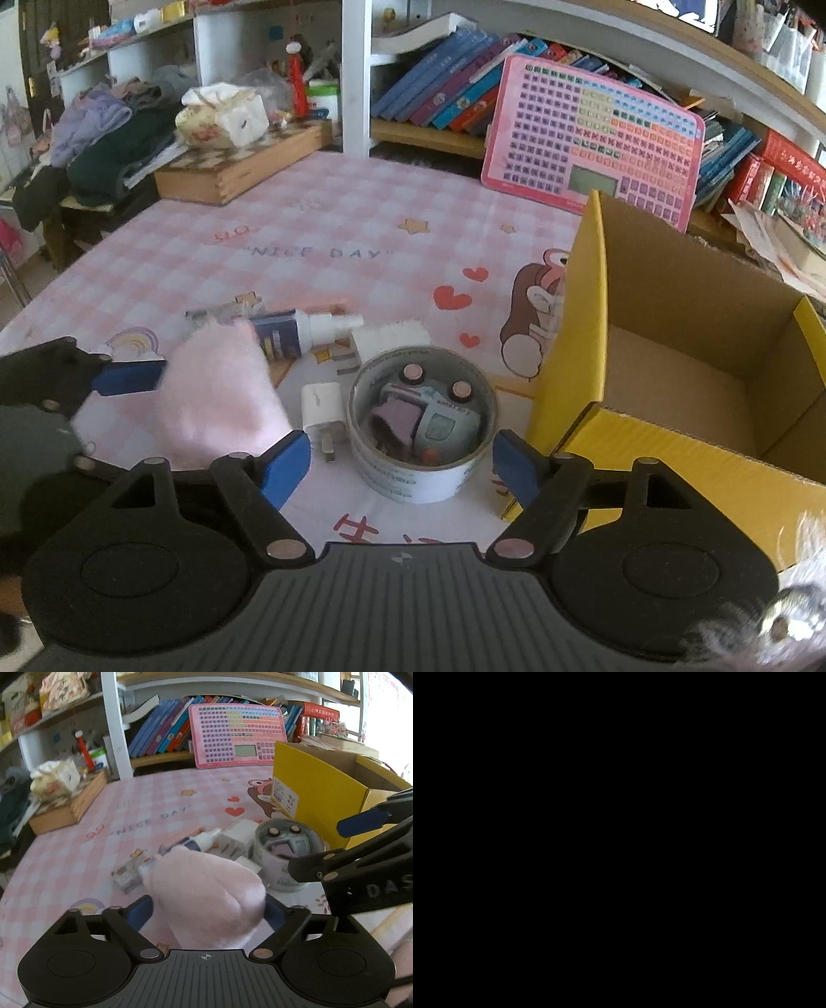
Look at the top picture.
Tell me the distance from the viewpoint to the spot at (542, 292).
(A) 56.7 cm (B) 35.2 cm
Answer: B
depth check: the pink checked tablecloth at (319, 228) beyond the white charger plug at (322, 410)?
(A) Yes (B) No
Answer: A
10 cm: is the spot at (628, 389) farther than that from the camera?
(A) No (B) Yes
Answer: B
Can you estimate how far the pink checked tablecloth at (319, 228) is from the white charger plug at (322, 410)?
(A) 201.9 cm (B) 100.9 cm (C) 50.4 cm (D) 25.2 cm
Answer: D
